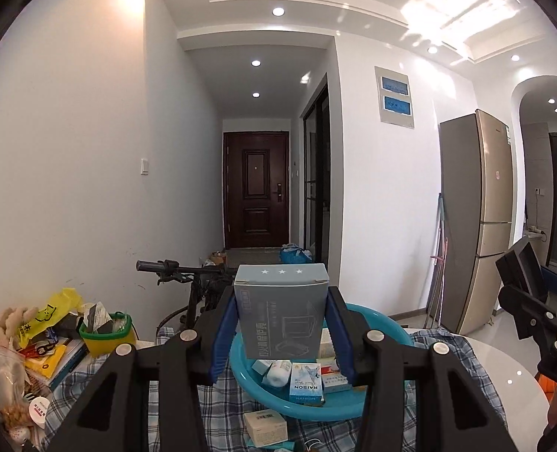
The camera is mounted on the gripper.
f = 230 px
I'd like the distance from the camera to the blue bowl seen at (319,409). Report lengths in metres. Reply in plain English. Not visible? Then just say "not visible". Roughly 0.22m from the viewpoint.
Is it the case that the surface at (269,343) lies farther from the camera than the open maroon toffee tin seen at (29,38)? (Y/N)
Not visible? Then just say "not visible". not visible
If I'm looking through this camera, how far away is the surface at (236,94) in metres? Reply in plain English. Somewhere near 2.78m.
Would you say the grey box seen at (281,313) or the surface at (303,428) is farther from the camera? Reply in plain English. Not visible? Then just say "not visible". I'd go with the surface at (303,428).
